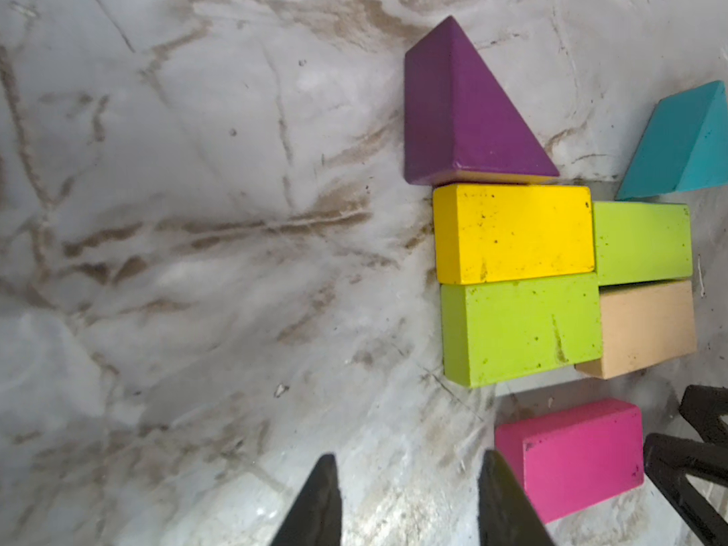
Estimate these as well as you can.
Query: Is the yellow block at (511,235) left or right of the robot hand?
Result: Right.
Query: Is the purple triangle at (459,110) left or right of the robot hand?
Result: Right.
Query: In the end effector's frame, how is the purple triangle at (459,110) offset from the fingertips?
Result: 0.014 m right, then 0.057 m up, then 0.062 m forward.
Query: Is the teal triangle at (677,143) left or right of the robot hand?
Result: Right.
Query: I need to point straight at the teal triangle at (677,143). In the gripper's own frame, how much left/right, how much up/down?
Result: 0.111 m right, then 0.030 m up.
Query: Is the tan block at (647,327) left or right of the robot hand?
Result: Right.
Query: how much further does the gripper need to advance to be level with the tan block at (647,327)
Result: 0.080 m.
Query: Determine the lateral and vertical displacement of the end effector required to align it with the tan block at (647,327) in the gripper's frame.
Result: 0.095 m right, then 0.029 m down.
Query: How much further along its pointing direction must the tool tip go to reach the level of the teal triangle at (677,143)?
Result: 0.118 m.
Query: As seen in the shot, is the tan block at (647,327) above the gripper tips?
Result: Yes.
